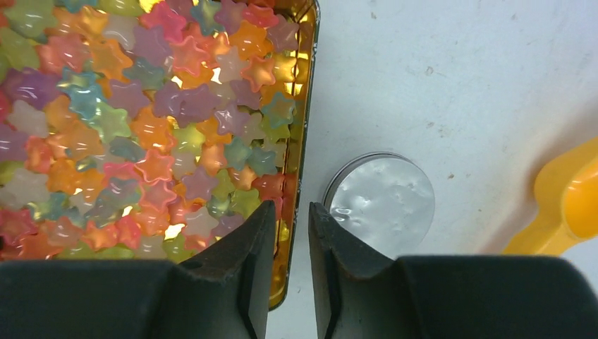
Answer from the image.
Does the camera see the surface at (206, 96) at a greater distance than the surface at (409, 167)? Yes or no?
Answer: No.
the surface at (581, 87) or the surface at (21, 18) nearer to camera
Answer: It's the surface at (21, 18).
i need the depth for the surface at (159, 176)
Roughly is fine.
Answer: The surface at (159, 176) sits about 18 centimetres away.
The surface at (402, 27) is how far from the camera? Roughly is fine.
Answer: Approximately 20 centimetres.
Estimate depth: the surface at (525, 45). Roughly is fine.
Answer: Approximately 22 centimetres.
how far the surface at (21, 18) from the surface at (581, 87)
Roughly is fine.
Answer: Around 38 centimetres, point to point.
